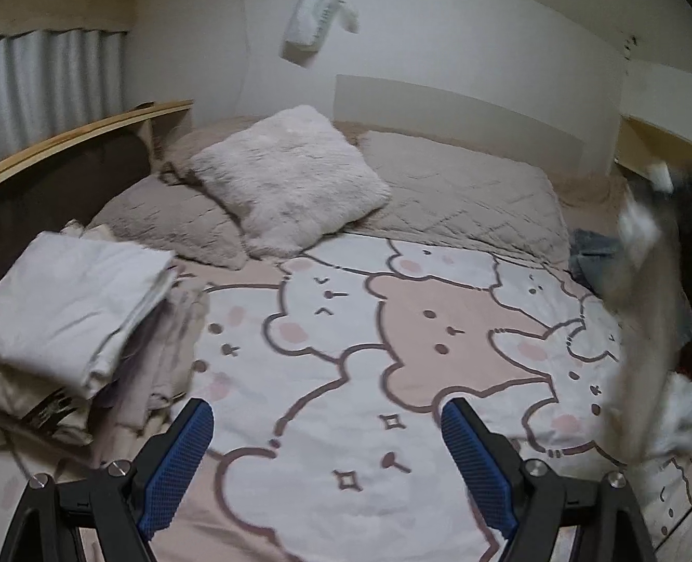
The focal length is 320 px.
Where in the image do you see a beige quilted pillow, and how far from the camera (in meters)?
(474, 204), 0.796 meters

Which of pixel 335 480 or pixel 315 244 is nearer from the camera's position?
pixel 335 480

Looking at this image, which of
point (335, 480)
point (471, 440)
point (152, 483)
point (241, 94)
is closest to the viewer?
point (152, 483)

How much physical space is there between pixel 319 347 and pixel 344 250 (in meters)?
0.294

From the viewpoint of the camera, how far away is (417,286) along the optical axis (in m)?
0.611

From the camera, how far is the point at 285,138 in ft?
2.203

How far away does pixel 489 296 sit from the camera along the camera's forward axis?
611 millimetres

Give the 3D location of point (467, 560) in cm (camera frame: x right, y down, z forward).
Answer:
(13.0, 27.2, 20.9)

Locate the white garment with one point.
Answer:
[650,323]

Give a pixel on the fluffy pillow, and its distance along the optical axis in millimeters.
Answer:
[292,178], 652 millimeters

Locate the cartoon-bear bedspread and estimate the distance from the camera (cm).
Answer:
(338, 355), 45.1 cm

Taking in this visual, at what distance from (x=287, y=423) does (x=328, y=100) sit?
3.584ft

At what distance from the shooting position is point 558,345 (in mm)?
504

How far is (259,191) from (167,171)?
31.5 centimetres

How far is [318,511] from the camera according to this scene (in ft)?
0.844

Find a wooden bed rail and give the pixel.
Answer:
(32, 162)

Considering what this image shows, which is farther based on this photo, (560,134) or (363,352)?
(560,134)

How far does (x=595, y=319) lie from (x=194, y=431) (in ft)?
2.667

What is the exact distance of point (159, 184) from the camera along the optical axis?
2.275ft

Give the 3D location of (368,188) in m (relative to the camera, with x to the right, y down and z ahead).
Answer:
(0.055, -0.222, 0.741)

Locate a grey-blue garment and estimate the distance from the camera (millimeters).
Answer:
(593,261), 671 millimeters

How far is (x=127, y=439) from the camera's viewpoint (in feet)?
0.848

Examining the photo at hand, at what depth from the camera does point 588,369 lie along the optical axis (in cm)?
45.2
